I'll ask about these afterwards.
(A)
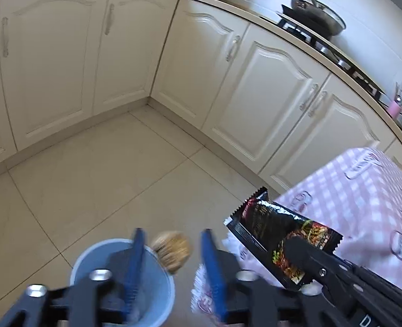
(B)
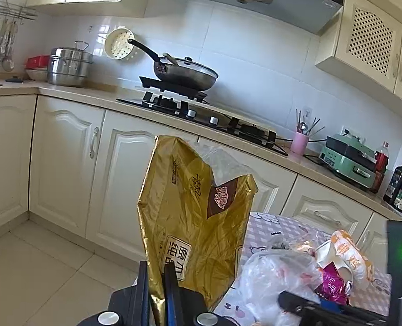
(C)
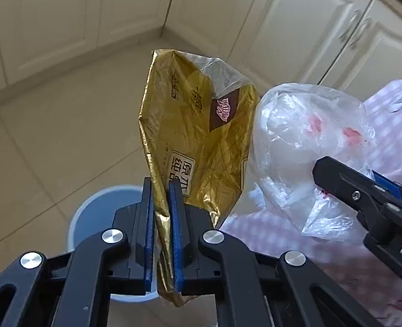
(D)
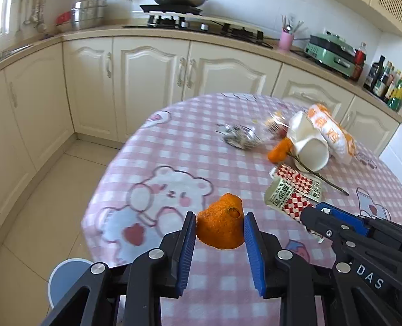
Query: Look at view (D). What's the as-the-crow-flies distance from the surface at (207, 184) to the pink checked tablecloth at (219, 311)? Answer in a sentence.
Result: The estimated distance from the pink checked tablecloth at (219, 311) to the surface at (207, 184) is 12.7 centimetres.
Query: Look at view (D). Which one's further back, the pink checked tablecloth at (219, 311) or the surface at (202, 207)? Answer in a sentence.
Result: When the pink checked tablecloth at (219, 311) and the surface at (202, 207) are compared by camera distance, the farther is the surface at (202, 207).
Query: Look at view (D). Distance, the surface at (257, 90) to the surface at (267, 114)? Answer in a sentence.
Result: The segment joining the surface at (257, 90) and the surface at (267, 114) has a length of 51.7 centimetres.
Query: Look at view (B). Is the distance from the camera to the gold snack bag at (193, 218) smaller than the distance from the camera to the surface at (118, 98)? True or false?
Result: true
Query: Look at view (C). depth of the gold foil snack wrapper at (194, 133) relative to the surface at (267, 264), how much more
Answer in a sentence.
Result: Relative to the surface at (267, 264), the gold foil snack wrapper at (194, 133) is further back by 5.7 centimetres.
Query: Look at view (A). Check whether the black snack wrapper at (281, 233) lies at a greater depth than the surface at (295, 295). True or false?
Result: true
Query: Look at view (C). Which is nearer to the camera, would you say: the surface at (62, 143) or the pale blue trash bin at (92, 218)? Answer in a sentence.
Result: Looking at the surface at (62, 143) and the pale blue trash bin at (92, 218), the camera sits closer to the pale blue trash bin at (92, 218).
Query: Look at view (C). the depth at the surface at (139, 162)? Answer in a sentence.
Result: From where the picture was taken, the surface at (139, 162) is about 85.9 centimetres away.
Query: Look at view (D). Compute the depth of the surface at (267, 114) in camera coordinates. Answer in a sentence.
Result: The estimated depth of the surface at (267, 114) from the camera is 35.6 centimetres.
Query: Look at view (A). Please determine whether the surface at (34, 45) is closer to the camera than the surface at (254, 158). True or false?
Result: true
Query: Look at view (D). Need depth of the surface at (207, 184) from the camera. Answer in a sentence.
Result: From where the picture was taken, the surface at (207, 184) is about 20.7 centimetres away.
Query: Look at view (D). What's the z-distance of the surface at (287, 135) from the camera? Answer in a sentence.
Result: Relative to the camera, the surface at (287, 135) sits at a depth of 26.0 centimetres.
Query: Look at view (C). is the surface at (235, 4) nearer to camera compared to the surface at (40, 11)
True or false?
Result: false
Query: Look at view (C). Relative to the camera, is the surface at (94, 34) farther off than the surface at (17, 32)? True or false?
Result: true
